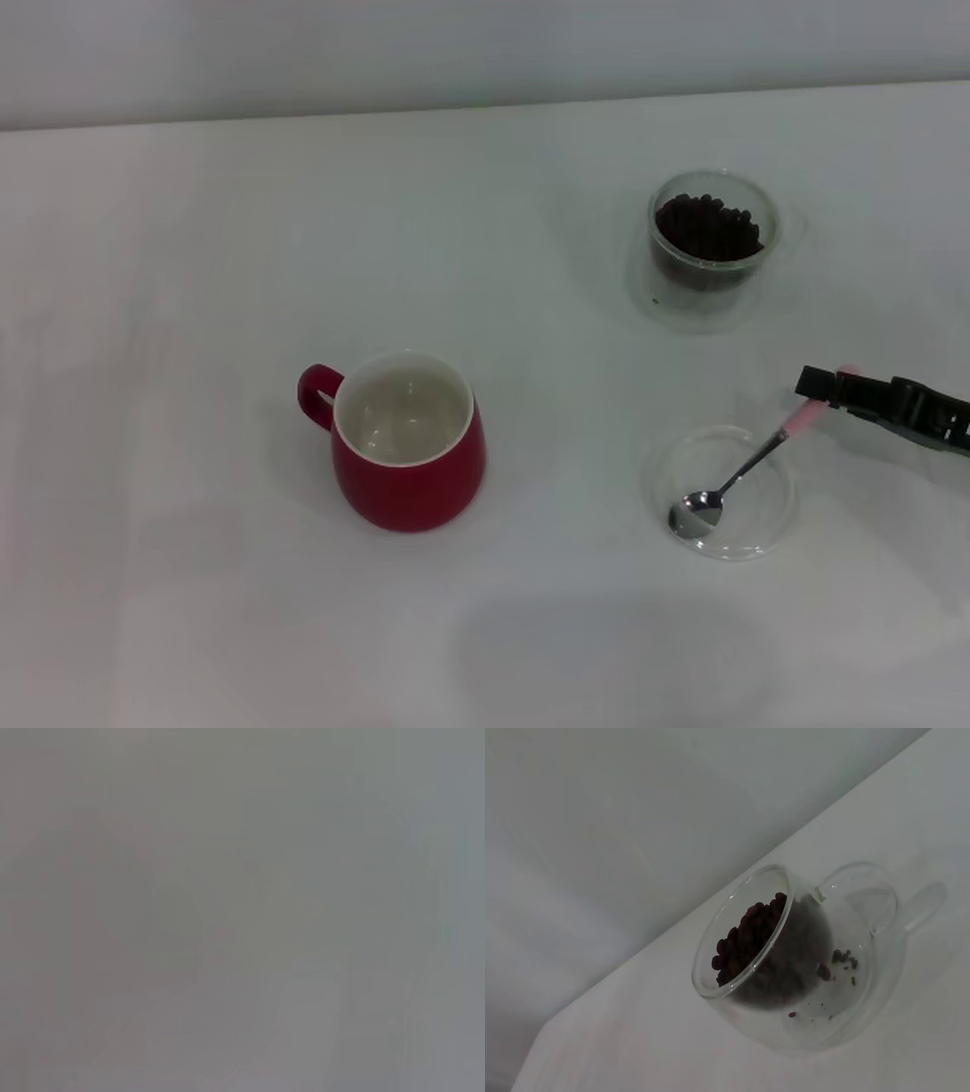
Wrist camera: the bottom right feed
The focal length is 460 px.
Can you estimate how far the beans at pixel (751, 940) is from the point at (570, 871), in cm?
The distance is about 35.9 cm.
How far is the beans at pixel (751, 940) from me, looking through this camera, in cm?
Roughly 26.7 cm.
So is the point at (609, 944) further from the camera than 90 cm, would you say? True or false?
false
Where along the depth axis is the point at (624, 887), counting from the camera, in cm?
Close to 56.2 cm.
Could you figure out which of the point at (570, 871) and the point at (817, 772) is farther away?
The point at (570, 871) is deeper.
Depth estimate for the point at (773, 1065), please. (Unit: cm)
About 28.3 cm from the camera.
Along the viewing direction, how far away is the point at (856, 787), in cm?
Maybe 39.8 cm.
